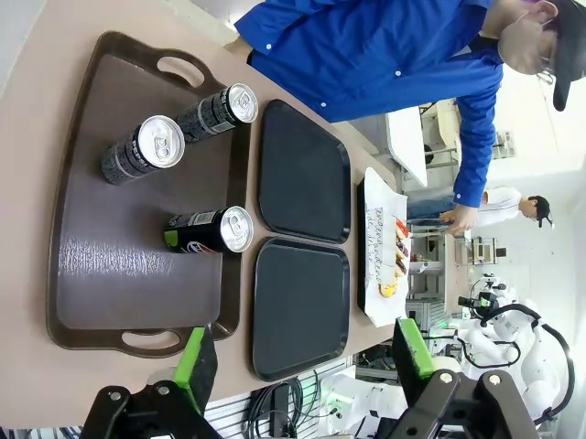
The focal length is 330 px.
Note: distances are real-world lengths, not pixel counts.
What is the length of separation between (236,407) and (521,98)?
16.047 feet

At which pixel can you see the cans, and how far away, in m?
(206,230), 0.357 m

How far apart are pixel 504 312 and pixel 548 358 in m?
0.24

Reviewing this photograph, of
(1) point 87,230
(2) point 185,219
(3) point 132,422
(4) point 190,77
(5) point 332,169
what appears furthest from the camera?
(5) point 332,169

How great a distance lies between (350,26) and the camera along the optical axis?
613 mm

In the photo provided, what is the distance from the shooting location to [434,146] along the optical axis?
3805mm

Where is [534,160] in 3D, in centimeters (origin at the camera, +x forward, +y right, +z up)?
(361.0, 327.2, 86.0)

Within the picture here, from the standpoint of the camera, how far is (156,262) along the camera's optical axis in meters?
0.41

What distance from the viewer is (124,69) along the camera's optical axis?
0.38m

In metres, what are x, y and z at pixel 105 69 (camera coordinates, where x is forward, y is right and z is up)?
(0.354, -0.245, 0.202)

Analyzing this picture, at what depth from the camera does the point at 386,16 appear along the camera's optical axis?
56.4cm

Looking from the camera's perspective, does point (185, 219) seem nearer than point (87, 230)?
No

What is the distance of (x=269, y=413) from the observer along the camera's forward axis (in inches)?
29.55

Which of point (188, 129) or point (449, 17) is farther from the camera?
point (449, 17)

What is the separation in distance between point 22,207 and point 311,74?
65.2cm

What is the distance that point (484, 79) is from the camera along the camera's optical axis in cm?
63.3

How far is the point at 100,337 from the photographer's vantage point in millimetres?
331

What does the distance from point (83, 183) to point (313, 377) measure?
0.85 meters
